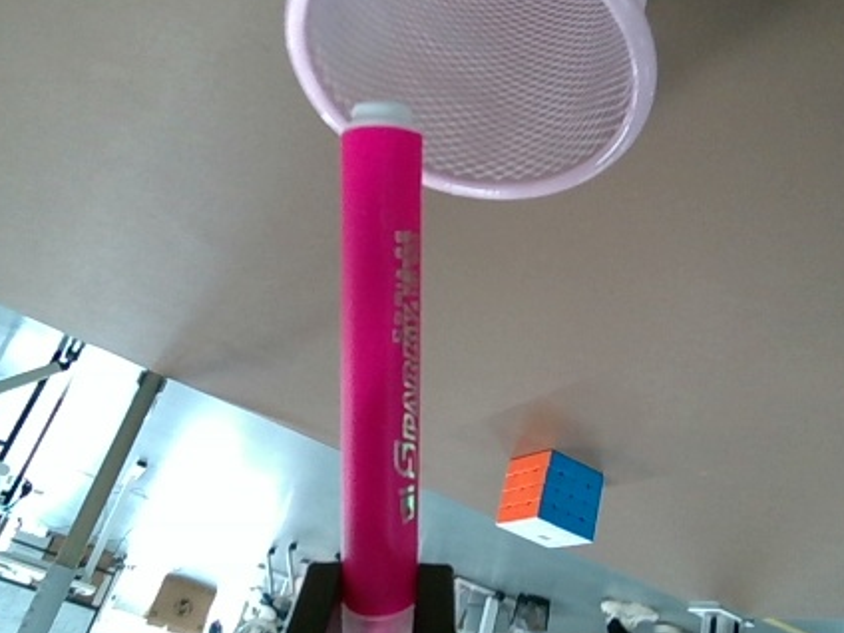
> Which of the pink marker seen at x=383, y=369 or the pink cup seen at x=480, y=50 survives longer if the picture is cropped downward from its top?
the pink marker
> Would the pink cup seen at x=480, y=50 lead if the pink marker seen at x=383, y=369 and the pink cup seen at x=480, y=50 got reeled in toward the camera together?
no
> In 'the pink cup seen at x=480, y=50 is ___ the camera than the pink marker seen at x=383, y=369', which phrase, farther from or closer to, would make the sentence right?
farther from
> Suppose someone at the camera is told the colour cube seen at x=548, y=496 is rightward of the pink marker seen at x=383, y=369. Were they told the truth?
yes
> If a scanner bar swept this photo starting at its right side, which would it pass over sooner, the pink marker seen at x=383, y=369 or the colour cube seen at x=548, y=496?
the colour cube
> If a level laser beam moves upward across the image from its bottom, which of the colour cube seen at x=548, y=496 or the pink marker seen at x=383, y=369 does it cross first?
the colour cube
